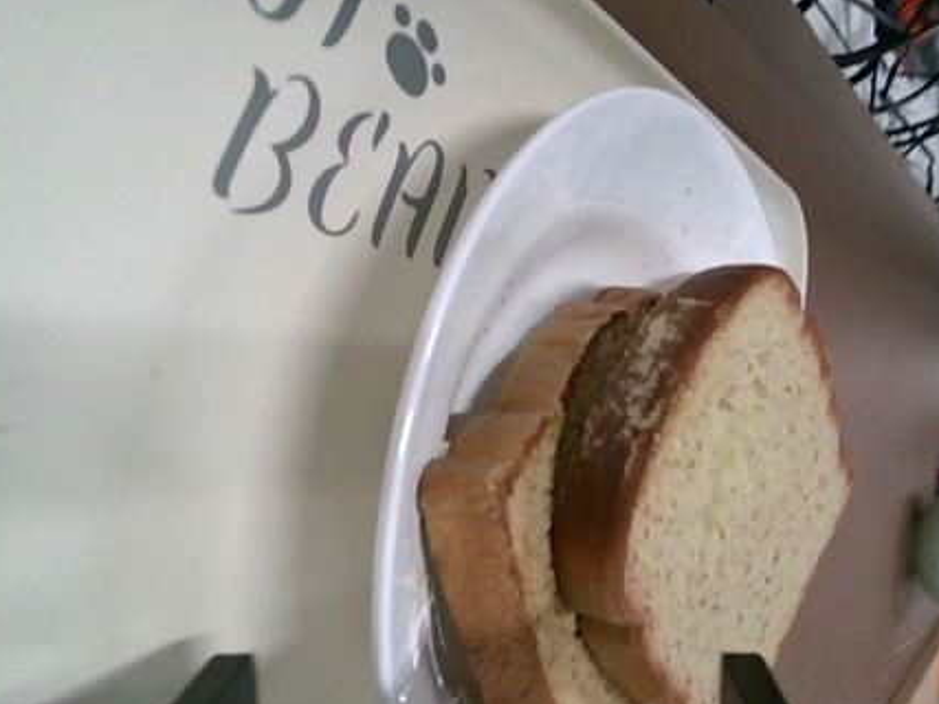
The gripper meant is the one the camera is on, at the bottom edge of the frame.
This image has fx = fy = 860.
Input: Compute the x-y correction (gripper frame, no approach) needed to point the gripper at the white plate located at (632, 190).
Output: 3.6 centimetres to the right, 10.2 centimetres up.
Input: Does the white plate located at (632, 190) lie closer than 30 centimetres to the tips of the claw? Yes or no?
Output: Yes.
